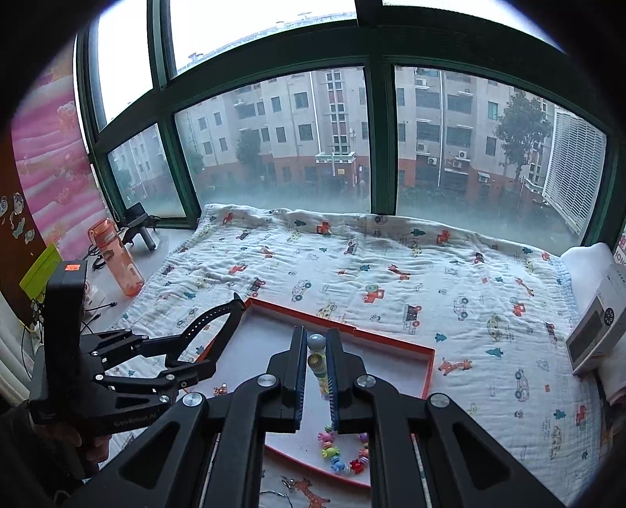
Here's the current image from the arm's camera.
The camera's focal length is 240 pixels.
Measured in 3D, the distance from pixel 371,175 to pixel 493,394 is 474 mm.
Between pixel 311,232 and pixel 287,370, the more distant from the lens is pixel 311,232.
Pixel 493,394 is at a depth of 228 mm.
The segment joining pixel 188,274 and pixel 311,232 has a length of 311 mm.
The distance from the camera to pixel 258,254 is 534 mm.
